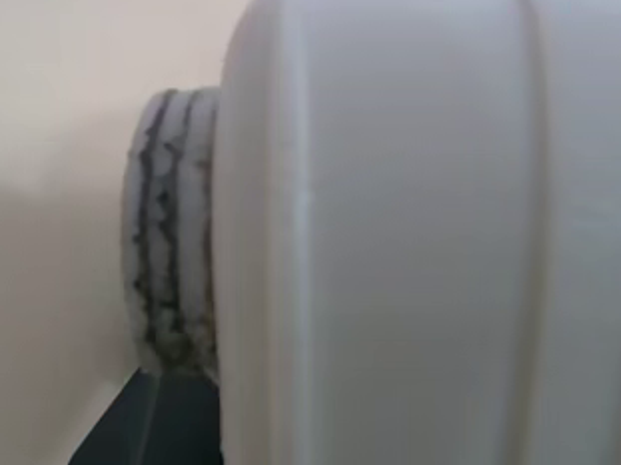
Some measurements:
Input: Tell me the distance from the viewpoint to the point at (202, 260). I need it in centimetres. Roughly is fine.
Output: The point at (202, 260) sits about 6 centimeters away.
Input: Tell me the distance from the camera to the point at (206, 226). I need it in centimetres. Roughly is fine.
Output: It's 6 centimeters away.
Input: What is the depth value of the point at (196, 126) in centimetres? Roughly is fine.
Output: That's 6 centimeters.
